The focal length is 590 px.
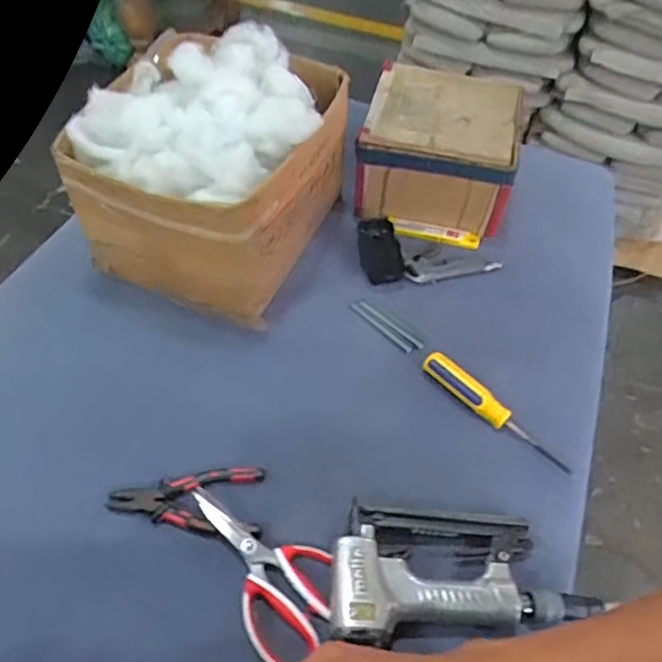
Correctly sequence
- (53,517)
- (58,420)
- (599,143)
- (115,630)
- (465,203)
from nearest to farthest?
(115,630)
(53,517)
(58,420)
(465,203)
(599,143)

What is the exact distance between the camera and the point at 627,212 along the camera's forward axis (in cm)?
168.0

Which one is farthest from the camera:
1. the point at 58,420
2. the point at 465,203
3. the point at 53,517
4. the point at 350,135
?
the point at 350,135

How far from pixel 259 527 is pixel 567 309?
20.41 inches

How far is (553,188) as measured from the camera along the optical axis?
2.847 feet

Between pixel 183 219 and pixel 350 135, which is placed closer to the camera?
pixel 183 219

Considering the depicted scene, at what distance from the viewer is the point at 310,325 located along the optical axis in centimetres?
75.5

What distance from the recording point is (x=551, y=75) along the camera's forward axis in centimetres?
152.7

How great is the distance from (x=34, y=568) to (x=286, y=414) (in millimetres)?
290

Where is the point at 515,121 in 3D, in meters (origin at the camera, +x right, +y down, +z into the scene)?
(0.265, -0.302, 0.856)

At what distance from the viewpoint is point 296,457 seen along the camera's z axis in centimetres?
63.7

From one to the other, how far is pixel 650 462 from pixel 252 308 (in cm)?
121.4

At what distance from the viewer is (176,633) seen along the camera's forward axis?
0.538 meters

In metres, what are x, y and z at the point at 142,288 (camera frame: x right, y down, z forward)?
(-0.246, -0.056, 0.778)

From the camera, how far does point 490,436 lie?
26.27 inches

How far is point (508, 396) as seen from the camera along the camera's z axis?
692 mm

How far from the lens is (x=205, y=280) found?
71.2 centimetres

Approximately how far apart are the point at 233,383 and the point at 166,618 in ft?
0.820

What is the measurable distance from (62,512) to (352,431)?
1.033 feet

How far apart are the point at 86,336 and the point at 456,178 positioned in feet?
1.702

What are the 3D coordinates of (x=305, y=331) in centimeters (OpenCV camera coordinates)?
(-3.2, 0.1, 74.8)

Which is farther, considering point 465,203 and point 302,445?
point 465,203

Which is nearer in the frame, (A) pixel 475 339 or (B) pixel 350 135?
(A) pixel 475 339
